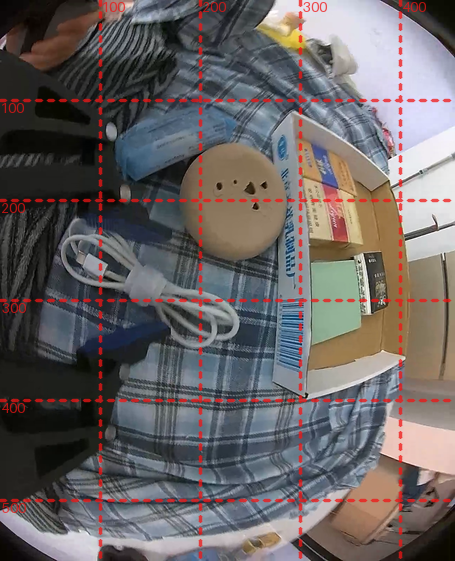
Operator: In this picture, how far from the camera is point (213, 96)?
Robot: 0.171 meters
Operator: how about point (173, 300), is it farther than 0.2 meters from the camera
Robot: no
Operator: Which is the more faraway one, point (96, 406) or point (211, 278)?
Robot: point (211, 278)
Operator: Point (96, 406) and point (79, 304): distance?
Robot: 0.078 meters
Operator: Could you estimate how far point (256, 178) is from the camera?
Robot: 0.135 meters
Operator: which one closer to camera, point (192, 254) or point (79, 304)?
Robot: point (79, 304)
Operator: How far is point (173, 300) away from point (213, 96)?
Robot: 0.215 meters
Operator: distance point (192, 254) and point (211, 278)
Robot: 0.021 meters
